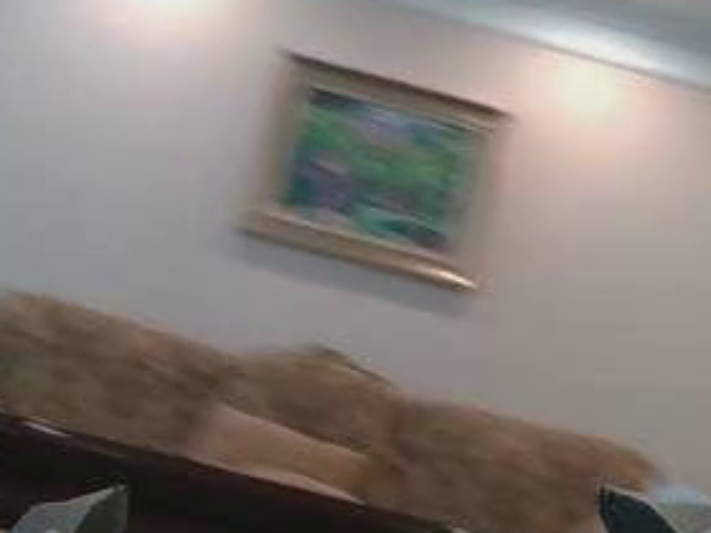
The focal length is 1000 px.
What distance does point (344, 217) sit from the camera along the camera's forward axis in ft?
10.95

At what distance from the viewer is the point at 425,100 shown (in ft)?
11.38

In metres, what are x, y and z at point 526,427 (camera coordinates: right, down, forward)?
(0.498, 0.475, 2.938)

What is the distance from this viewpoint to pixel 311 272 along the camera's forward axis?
3279 mm

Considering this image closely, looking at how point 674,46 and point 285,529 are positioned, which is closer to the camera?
point 285,529

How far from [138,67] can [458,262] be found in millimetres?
1276

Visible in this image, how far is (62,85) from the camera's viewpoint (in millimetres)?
3339

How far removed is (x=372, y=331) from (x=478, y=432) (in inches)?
21.21

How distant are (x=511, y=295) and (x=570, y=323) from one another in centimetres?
21.5

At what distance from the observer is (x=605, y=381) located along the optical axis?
3.30 m

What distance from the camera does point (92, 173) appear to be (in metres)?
3.27

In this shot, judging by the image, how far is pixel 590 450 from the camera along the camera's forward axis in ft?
9.57

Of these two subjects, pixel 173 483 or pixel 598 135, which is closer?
pixel 173 483

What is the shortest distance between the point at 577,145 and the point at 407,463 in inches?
52.66

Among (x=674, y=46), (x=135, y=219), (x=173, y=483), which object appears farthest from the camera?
(x=674, y=46)

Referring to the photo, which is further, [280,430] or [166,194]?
[166,194]

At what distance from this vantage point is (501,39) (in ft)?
11.77

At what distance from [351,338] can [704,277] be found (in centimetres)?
123.7

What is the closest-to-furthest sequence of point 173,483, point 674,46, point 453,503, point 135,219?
point 173,483 < point 453,503 < point 135,219 < point 674,46

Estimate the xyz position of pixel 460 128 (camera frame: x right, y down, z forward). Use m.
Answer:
(0.357, -0.476, 3.457)

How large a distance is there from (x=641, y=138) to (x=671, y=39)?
0.41 m

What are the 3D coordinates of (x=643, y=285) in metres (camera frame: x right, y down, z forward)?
(0.969, 0.066, 3.405)

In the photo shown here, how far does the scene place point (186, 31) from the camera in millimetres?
3447
